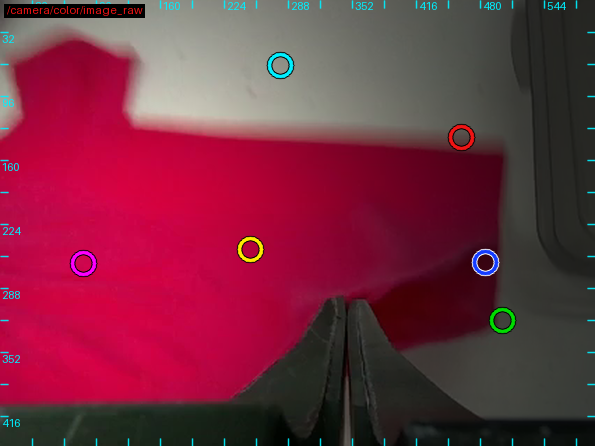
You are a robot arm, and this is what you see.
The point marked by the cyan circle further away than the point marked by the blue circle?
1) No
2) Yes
2
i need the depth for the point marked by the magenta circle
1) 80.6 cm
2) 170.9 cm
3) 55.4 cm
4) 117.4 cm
3
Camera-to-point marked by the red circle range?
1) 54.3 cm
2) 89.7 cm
1
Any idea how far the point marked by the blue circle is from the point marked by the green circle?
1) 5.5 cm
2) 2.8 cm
1
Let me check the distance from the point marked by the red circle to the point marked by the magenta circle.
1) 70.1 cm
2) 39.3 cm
2
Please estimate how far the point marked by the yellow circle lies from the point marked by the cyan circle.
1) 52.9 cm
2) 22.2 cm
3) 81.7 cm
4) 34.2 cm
2
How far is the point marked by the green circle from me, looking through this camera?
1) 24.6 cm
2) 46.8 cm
2
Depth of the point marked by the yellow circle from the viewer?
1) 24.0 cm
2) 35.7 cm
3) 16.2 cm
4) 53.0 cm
4
